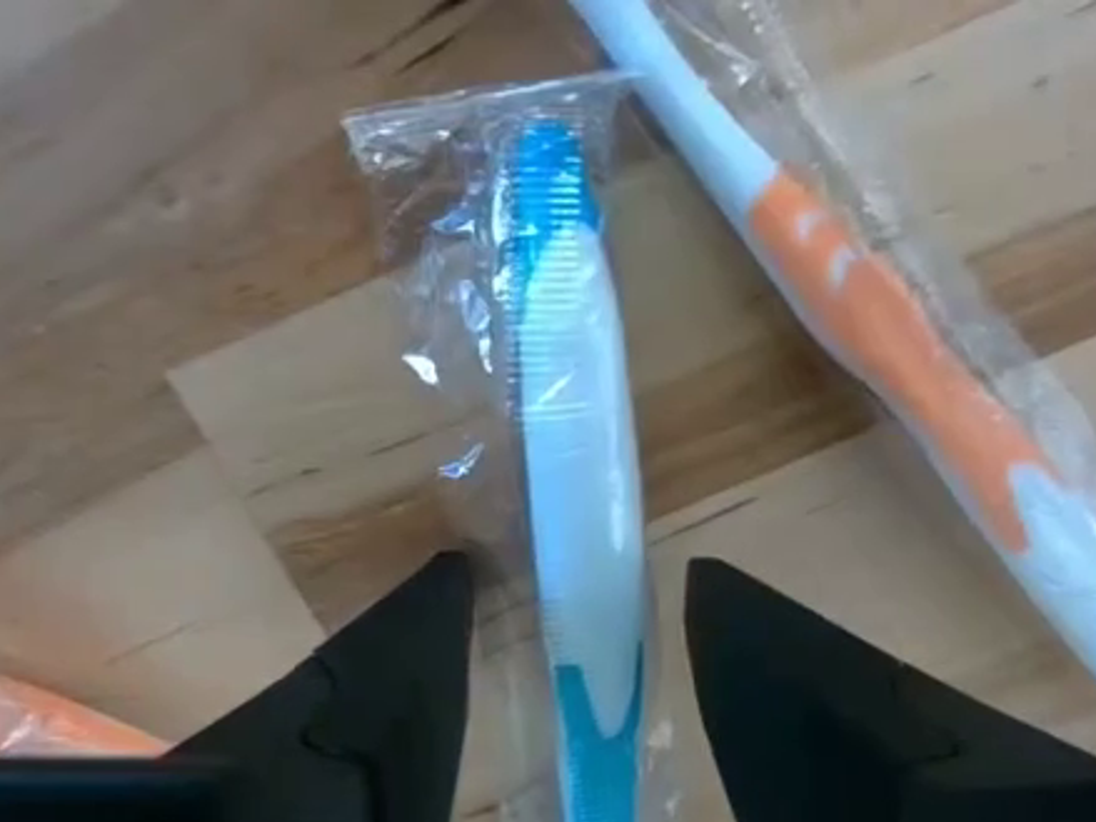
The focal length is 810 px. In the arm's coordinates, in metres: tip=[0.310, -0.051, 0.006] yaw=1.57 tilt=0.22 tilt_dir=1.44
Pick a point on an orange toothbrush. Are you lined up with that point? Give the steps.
Orange toothbrush: pixel (922, 376)
Spot straight below the gripper: (574, 597)
Gap right in the picture ≈ 0.039 m
Gap up in the picture ≈ 0.032 m
Picture right, in the arm's axes = (cos(yaw), sin(yaw)) = (cos(1.57), sin(1.57)) = (0.001, 1.000)
Picture up, in the arm's axes = (-sin(yaw), cos(yaw)) = (-1.000, 0.001)
Move = gap right · picture right + gap up · picture up = 0.039 · (0.001, 1.000) + 0.032 · (-1.000, 0.001) = (-0.032, 0.039) m
Target = tip + move = (0.310, -0.051) + (-0.032, 0.039) = (0.278, -0.012) m
Length of the move = √((-0.032)² + 0.039²) = 0.050 m
Lined up (within 0.02 m)? 0.050 ≥ 0.02, so no
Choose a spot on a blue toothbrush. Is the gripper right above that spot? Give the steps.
Blue toothbrush: pixel (575, 540)
Spot straight below the gripper: (574, 597)
Gap right in the picture ≈ -0.005 m
Gap up in the picture ≈ 0.018 m
Picture right, in the arm's axes = (cos(yaw), sin(yaw)) = (cos(1.57), sin(1.57)) = (0.001, 1.000)
Picture up, in the arm's axes = (-sin(yaw), cos(yaw)) = (-1.000, 0.001)
Move = gap right · picture right + gap up · picture up = -0.005 · (0.001, 1.000) + 0.018 · (-1.000, 0.001) = (-0.018, -0.005) m
Target = tip + move = (0.310, -0.051) + (-0.018, -0.005) = (0.292, -0.056) m
Length of the move = √((-0.018)² + (-0.005)²) = 0.019 m
Lined up (within 0.02 m)? 0.019 < 0.02, so yes
